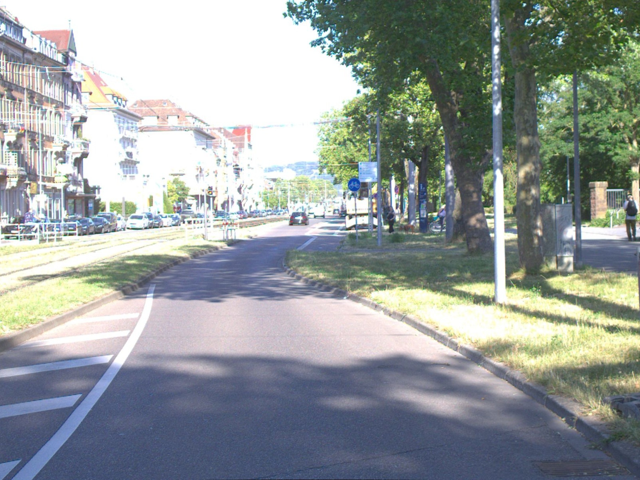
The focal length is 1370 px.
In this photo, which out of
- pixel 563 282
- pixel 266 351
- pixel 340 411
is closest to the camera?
pixel 340 411

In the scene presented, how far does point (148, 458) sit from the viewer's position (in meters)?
8.98

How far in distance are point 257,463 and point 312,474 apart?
22.1 inches

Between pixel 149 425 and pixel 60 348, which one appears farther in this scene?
pixel 60 348

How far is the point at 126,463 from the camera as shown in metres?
8.79

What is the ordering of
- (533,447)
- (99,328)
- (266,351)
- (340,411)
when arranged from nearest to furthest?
(533,447), (340,411), (266,351), (99,328)

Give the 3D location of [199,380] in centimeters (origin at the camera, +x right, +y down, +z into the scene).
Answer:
(-119, 137, 1350)

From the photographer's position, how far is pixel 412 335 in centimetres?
1882

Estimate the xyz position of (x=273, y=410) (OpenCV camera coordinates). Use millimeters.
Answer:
(-384, 1383, 11208)

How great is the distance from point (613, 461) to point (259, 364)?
687cm

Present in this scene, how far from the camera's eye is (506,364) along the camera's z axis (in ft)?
45.1

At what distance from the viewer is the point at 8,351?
15668 mm

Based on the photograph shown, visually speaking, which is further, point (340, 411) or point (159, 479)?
point (340, 411)

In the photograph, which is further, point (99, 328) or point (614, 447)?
point (99, 328)

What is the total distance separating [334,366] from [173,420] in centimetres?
426

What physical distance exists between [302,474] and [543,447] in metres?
1.76

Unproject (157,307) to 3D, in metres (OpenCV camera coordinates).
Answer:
(-3.08, 1.26, 25.94)

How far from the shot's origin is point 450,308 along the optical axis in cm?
2149

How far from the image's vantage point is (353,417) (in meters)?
10.7

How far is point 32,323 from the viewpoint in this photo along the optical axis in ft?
62.6

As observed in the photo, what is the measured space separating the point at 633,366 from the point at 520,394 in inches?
41.7

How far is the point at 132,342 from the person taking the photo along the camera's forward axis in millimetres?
18107

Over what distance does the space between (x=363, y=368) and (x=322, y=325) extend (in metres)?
6.52
